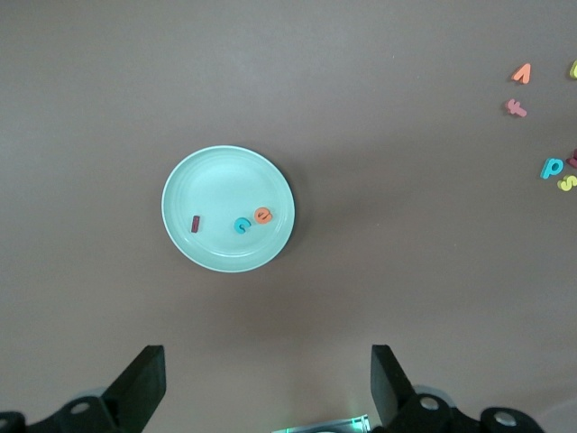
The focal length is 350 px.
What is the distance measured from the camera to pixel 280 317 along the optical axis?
1.985ft

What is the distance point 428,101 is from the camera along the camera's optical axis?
1.629ft

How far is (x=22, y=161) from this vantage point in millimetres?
516

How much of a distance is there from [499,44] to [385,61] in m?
0.156

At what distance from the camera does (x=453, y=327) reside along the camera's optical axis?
0.617 meters

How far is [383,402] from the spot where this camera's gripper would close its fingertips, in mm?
57

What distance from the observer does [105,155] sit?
51.4 cm

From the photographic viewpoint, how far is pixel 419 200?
54.3 cm

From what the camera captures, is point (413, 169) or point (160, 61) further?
point (413, 169)

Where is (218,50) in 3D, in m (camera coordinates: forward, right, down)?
(0.473, -0.099, -0.232)

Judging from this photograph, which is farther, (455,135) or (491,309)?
(491,309)

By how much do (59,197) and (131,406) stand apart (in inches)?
20.59

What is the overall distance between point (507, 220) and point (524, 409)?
40.8 centimetres

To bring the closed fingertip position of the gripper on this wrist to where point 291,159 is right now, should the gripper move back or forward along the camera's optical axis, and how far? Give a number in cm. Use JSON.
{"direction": "forward", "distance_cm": 35.6}

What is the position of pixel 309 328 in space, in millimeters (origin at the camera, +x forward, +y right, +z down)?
(613, 32, 190)

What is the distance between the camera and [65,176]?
0.523m

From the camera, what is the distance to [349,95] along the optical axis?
49.3cm

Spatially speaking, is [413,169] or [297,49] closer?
[297,49]

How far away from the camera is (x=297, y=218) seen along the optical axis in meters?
0.549

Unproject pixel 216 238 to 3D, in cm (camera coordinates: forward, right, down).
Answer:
(55.1, -11.7, 2.8)

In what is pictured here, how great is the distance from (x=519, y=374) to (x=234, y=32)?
0.767m

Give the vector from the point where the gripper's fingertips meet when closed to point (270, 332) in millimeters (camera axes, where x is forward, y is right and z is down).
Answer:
(450, -26, 135)

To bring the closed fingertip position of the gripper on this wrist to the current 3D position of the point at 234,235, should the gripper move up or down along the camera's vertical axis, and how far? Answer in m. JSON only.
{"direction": "up", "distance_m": 0.038}

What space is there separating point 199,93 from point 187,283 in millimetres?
302

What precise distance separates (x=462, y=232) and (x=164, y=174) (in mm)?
476
